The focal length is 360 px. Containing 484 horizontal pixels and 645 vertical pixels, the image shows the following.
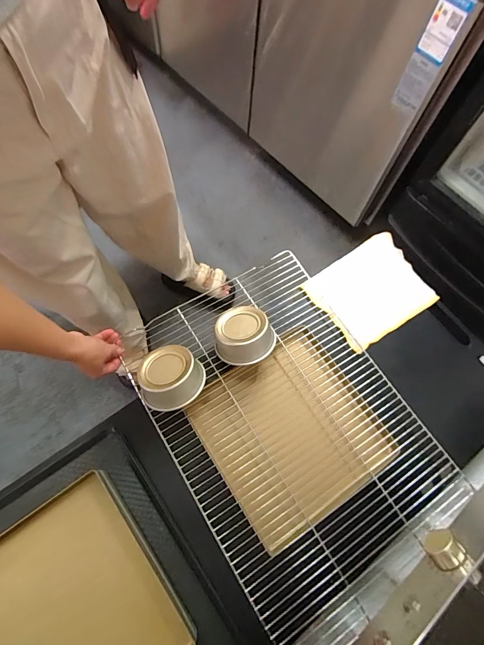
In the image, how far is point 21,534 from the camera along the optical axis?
0.53 meters

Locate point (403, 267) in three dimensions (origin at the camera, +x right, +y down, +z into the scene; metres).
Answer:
(0.364, -0.123, 0.802)

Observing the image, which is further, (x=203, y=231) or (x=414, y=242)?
(x=203, y=231)

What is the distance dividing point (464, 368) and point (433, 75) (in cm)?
61.9

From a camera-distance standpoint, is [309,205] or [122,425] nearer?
[122,425]

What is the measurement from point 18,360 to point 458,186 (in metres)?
1.37

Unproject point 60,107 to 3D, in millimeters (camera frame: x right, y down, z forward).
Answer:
(-228, -270, 447)

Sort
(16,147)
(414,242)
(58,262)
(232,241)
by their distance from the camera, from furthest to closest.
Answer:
1. (232,241)
2. (414,242)
3. (58,262)
4. (16,147)

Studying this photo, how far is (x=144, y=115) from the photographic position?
0.62 meters

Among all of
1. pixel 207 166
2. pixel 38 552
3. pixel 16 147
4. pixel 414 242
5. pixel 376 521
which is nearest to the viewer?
pixel 16 147

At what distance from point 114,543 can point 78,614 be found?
0.09 meters

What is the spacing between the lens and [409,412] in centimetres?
63.7

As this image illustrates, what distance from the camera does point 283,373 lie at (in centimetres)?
68.2

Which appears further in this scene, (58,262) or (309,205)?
(309,205)

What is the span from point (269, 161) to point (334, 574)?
1.40 m

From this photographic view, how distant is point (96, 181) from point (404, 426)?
0.70 metres

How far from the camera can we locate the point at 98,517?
551 millimetres

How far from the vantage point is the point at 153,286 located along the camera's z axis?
1.35 m

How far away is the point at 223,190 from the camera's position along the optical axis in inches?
56.23

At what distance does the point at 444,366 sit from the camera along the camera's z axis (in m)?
0.76

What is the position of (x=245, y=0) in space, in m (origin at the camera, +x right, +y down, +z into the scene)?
(0.016, -1.307, 1.446)

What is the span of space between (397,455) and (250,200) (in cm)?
108.1

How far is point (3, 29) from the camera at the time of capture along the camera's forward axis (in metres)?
0.34
